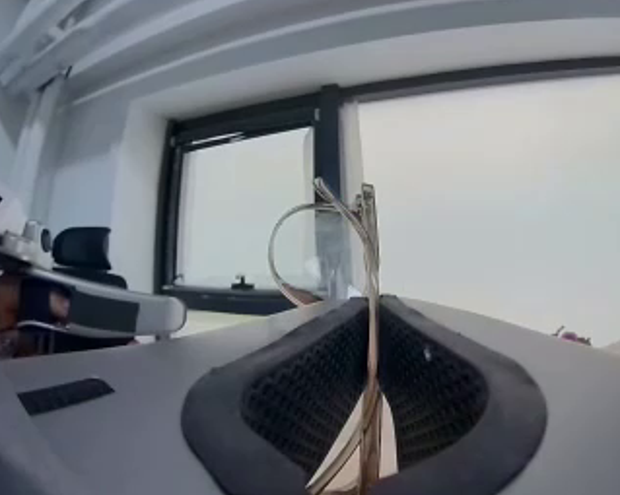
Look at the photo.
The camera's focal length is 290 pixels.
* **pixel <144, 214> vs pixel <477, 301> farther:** pixel <144, 214>
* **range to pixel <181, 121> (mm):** 1471
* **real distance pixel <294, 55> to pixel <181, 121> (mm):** 850
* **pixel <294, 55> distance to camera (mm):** 912
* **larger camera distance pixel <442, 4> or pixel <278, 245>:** pixel <278, 245>
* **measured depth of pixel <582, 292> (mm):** 858
